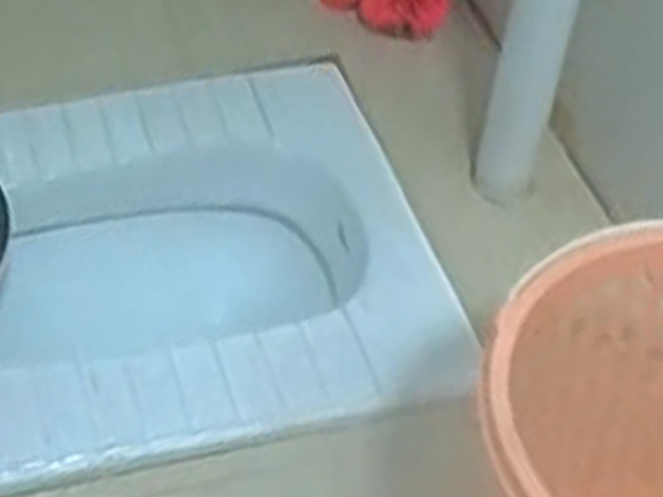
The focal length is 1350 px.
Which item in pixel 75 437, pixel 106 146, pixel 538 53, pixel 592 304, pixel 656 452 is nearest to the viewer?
pixel 592 304

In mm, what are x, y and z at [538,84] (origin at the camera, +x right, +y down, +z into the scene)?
(170, -137, 1147)

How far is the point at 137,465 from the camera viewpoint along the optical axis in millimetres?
1004

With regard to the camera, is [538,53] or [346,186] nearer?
[538,53]

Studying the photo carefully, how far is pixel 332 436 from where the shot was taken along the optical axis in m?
1.040

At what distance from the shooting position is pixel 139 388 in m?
1.070

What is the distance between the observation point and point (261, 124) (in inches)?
50.43

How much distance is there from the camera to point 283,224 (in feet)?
4.172

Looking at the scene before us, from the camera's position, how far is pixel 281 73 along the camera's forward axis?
4.285 ft

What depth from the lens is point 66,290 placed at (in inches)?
49.37

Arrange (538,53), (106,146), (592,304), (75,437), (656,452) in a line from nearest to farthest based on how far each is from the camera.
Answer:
(592,304) → (656,452) → (75,437) → (538,53) → (106,146)

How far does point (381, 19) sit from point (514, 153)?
26.2cm

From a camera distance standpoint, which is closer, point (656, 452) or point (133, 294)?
point (656, 452)

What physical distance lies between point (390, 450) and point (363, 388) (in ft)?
0.293

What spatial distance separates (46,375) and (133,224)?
26.2 cm

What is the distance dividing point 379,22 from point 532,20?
0.966 feet

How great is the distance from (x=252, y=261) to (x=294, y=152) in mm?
112

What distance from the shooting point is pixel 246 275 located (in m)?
1.262

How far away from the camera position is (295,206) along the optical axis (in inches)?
50.14

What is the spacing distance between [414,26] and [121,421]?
1.810 feet

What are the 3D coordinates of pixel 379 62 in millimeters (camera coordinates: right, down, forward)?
(49, -191, 1396)

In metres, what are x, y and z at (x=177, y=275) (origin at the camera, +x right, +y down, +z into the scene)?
(-0.144, 0.026, 1.264)

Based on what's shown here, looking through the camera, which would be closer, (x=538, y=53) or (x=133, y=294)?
(x=538, y=53)
